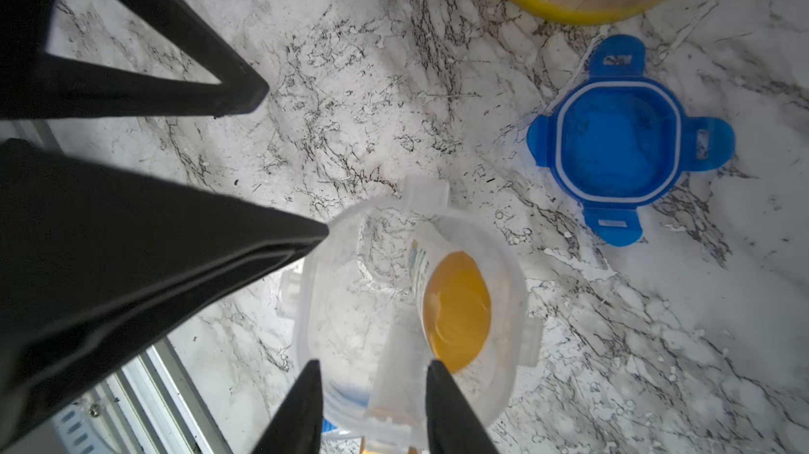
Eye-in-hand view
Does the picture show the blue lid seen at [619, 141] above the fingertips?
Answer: Yes.
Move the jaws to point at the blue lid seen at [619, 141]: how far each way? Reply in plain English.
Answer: To point right at the blue lid seen at [619, 141], I need to shift 17 cm to the right and 2 cm up.
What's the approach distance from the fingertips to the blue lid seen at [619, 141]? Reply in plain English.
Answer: The forward offset of the blue lid seen at [619, 141] from the gripper's fingertips along the gripper's pointing direction is 16 cm.
